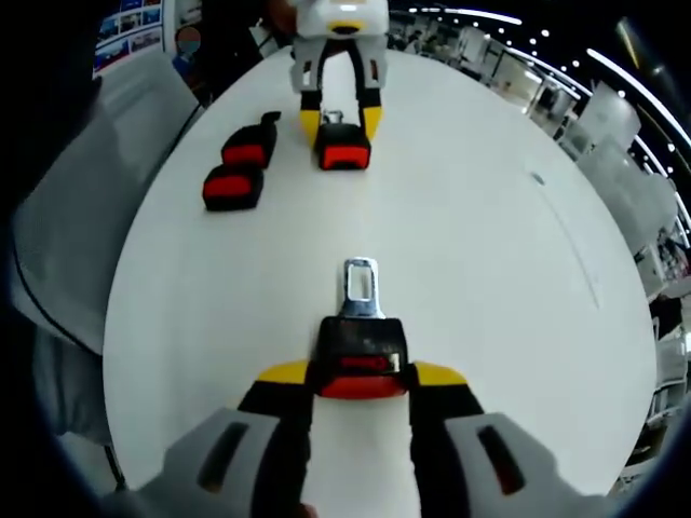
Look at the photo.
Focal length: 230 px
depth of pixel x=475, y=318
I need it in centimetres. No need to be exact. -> about 16 cm
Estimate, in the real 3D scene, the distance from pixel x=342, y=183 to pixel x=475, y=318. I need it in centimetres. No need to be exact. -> about 17 cm
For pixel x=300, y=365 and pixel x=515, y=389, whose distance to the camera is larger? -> pixel x=515, y=389
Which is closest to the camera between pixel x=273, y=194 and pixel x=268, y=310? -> pixel x=268, y=310
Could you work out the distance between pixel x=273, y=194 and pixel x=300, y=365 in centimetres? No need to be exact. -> about 16 cm
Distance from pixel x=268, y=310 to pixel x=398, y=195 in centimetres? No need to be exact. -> about 16 cm
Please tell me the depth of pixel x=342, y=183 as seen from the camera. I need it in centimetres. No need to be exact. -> about 21 cm
